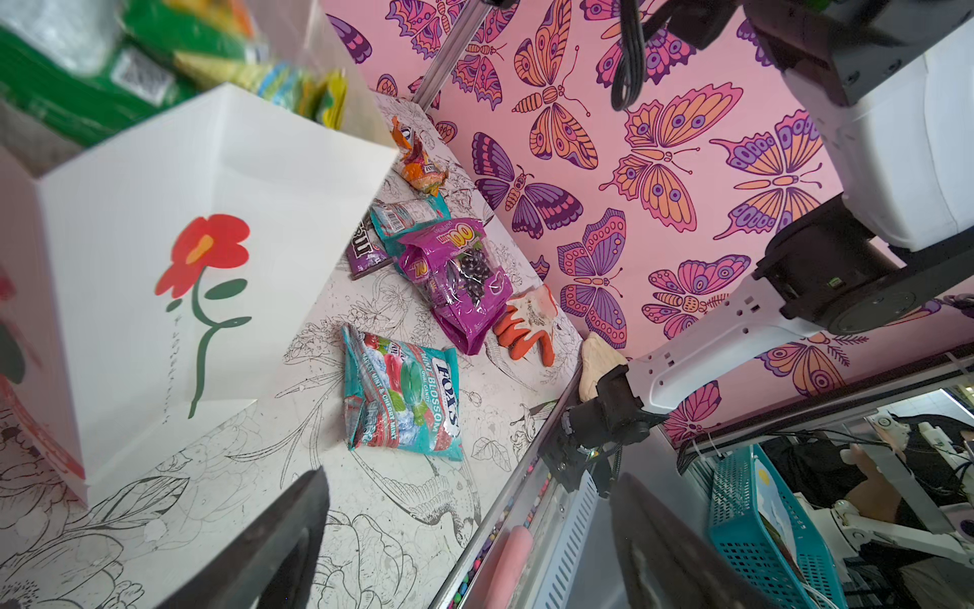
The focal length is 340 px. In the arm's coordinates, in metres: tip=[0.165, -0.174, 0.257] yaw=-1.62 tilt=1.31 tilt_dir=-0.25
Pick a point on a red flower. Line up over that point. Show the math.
Red flower: pixel (208, 244)
Going straight down, the gripper lands at: (249, 589)
Offset right in the image ≈ -0.094 m
Offset up in the image ≈ 0.072 m
Image right, in the arm's axes = (cos(yaw), sin(yaw)) = (cos(-1.62), sin(-1.62)) = (-0.049, -0.999)
Image up, in the arm's axes = (-sin(yaw), cos(yaw)) = (0.999, -0.049)
Move = offset right · image right + offset up · image up = -0.094 · (-0.049, -0.999) + 0.072 · (0.999, -0.049) = (0.077, 0.090) m
Target = tip + move = (0.165, -0.174) + (0.077, 0.090) = (0.242, -0.084) m
Distance to move = √(0.077² + 0.090²) = 0.118 m
Lined up before the move (within 0.02 m)? 0.118 ≥ 0.02, so no
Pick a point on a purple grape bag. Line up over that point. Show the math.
Purple grape bag: pixel (448, 261)
Going straight down, the gripper lands at: (249, 589)
Offset right in the image ≈ 0.096 m
Offset up in the image ≈ 0.332 m
Image right, in the arm's axes = (cos(yaw), sin(yaw)) = (cos(-1.62), sin(-1.62)) = (-0.049, -0.999)
Image up, in the arm's axes = (-sin(yaw), cos(yaw)) = (0.999, -0.049)
Move = offset right · image right + offset up · image up = 0.096 · (-0.049, -0.999) + 0.332 · (0.999, -0.049) = (0.327, -0.112) m
Target = tip + move = (0.165, -0.174) + (0.327, -0.112) = (0.492, -0.286) m
Distance to move = √(0.327² + (-0.112)²) = 0.346 m
Lined up before the move (within 0.02 m)? 0.346 ≥ 0.02, so no
